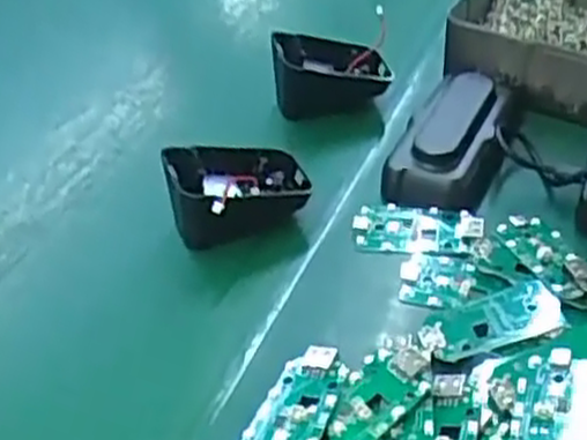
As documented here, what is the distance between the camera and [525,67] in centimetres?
49.9

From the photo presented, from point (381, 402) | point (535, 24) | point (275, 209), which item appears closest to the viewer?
point (381, 402)

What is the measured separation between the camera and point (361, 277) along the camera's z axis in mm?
413

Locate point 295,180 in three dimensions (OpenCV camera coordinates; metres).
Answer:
(0.002, -0.021, 0.468)

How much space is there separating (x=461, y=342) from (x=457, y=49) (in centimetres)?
20.9

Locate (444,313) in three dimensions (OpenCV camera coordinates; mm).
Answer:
(68, 42, 385)

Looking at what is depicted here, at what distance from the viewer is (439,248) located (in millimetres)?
423

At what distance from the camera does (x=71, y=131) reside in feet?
1.757

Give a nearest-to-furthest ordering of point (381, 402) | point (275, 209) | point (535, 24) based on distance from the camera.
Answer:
point (381, 402) → point (275, 209) → point (535, 24)

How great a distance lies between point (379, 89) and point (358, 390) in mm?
234

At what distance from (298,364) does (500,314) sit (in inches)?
3.61

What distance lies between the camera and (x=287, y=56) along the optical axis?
521mm

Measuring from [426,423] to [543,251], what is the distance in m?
0.117

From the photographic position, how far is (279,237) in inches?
17.89

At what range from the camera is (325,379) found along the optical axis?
14.17 inches

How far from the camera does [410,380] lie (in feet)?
1.146

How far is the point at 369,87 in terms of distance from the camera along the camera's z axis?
1.730ft

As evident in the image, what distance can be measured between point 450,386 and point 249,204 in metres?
0.139

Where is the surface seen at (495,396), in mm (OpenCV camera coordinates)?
(83, 73, 345)

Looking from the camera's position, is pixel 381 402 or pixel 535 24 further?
pixel 535 24

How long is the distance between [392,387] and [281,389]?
0.047 metres
